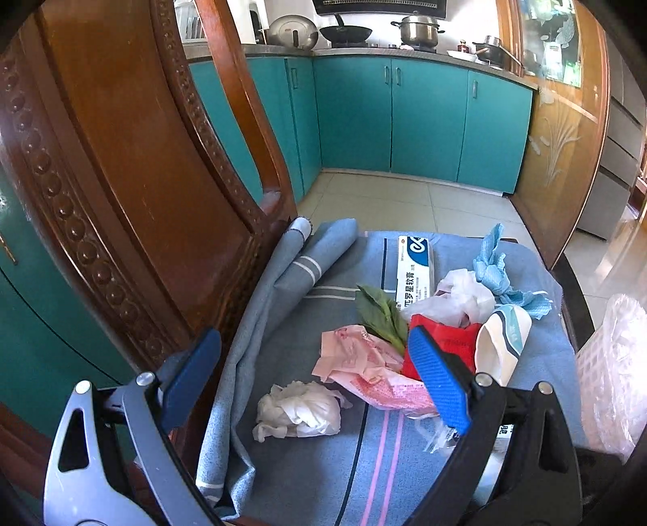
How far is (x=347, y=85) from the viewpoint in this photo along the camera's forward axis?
3.569ft

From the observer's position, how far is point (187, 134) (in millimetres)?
158

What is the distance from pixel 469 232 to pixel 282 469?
1.194 metres

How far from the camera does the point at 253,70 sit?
2.001ft

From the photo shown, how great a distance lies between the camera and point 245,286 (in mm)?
221

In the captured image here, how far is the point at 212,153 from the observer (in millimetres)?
184

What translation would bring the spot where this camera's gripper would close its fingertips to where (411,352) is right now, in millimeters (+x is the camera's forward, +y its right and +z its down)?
(-25, 47, 9)

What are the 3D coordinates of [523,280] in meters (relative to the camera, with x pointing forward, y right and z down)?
(0.255, 0.296, 0.028)

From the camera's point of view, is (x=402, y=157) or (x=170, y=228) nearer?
(x=170, y=228)

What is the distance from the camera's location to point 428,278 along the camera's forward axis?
268 mm

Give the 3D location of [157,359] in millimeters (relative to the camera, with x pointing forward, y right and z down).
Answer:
(119, -95, 60)

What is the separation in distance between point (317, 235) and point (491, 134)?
1.371 m

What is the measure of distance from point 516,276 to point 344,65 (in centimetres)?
129.7

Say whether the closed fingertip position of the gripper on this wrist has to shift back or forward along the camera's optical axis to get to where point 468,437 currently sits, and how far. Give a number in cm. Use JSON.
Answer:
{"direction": "back", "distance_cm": 8.8}

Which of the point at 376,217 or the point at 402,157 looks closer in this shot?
the point at 376,217

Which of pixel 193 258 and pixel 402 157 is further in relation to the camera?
pixel 402 157

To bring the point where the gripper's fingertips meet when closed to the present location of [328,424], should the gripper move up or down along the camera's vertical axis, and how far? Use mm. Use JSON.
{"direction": "down", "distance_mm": 90}

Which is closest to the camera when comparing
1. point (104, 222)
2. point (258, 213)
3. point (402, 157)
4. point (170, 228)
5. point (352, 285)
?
point (104, 222)

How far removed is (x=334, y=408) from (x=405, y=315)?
0.109 metres

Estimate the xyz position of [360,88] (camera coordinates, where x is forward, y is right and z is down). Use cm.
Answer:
(108.0, 25.0, -92.3)

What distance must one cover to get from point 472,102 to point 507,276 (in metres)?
1.228

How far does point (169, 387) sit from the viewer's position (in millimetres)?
63

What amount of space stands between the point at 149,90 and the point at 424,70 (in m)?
1.345

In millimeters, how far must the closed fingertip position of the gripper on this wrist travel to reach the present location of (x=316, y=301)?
164

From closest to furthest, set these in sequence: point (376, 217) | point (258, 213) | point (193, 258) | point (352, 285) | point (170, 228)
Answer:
point (170, 228)
point (193, 258)
point (258, 213)
point (352, 285)
point (376, 217)

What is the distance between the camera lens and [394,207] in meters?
1.190

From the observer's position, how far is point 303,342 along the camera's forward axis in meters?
0.256
